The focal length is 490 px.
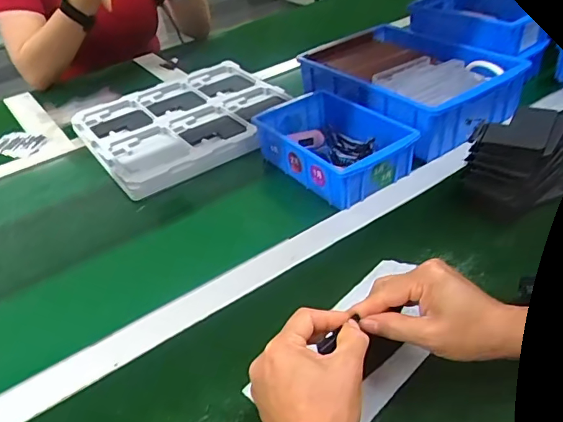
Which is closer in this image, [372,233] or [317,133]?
[372,233]

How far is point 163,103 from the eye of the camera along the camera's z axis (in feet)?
2.974

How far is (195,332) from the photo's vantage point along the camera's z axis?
48.2 centimetres

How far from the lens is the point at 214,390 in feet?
1.416

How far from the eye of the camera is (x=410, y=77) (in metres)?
0.742

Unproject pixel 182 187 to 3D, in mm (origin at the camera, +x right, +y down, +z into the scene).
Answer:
(-141, -33, 701)

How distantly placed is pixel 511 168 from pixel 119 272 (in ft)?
1.560

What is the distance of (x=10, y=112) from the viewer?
0.979m

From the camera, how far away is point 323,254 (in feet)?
1.820

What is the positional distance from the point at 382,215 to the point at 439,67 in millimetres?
299

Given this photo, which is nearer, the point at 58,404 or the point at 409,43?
the point at 58,404

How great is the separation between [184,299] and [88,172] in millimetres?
357

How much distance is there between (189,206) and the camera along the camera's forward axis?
2.249 feet

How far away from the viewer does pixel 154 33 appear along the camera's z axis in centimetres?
129.6

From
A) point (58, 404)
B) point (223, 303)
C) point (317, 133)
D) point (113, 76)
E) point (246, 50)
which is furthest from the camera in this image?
point (246, 50)

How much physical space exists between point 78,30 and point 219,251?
0.630 metres

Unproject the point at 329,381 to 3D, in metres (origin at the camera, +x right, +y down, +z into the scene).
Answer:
(0.032, 0.113, 0.327)

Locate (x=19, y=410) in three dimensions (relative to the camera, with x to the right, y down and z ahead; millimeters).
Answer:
(-229, 175, 433)

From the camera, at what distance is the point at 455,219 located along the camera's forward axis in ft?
1.882

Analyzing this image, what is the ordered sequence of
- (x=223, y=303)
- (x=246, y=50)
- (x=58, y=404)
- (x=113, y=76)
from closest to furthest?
(x=58, y=404) → (x=223, y=303) → (x=113, y=76) → (x=246, y=50)

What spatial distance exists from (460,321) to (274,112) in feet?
1.573

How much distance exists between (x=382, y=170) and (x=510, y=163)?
15.6 centimetres

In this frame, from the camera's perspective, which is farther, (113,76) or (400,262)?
(113,76)
